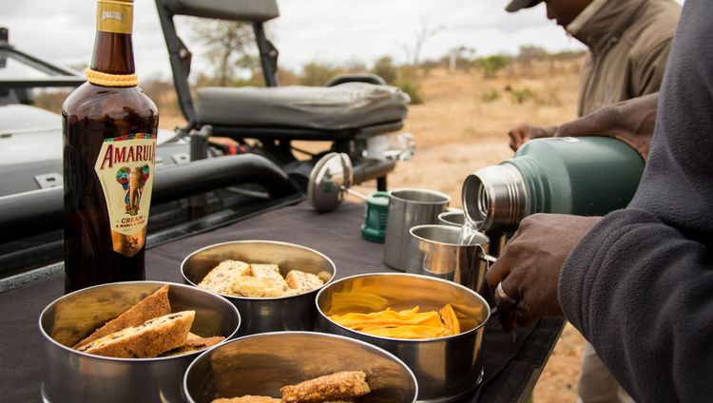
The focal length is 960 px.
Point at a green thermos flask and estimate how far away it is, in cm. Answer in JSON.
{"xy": [553, 181], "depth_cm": 108.0}
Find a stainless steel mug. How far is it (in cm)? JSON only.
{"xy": [449, 256], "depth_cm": 107.2}
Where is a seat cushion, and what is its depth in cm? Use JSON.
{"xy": [302, 105], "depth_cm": 197.4}
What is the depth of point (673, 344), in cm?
75.4
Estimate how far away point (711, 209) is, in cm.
79.1
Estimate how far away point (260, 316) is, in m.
0.912
